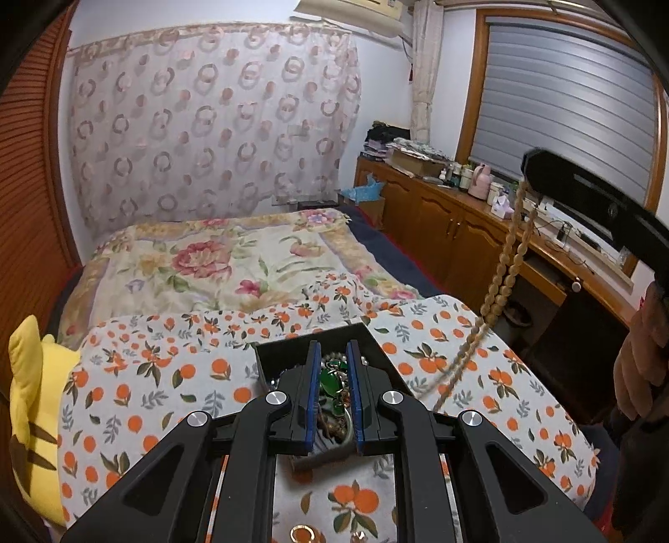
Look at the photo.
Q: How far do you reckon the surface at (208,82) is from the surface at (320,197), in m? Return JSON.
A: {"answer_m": 1.357}
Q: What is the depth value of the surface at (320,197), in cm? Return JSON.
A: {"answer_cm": 212.6}
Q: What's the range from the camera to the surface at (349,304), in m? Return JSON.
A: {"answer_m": 0.709}
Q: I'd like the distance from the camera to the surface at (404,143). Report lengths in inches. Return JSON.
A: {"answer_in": 62.8}
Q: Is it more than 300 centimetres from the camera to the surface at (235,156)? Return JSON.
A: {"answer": false}
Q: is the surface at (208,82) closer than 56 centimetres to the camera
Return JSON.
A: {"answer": false}
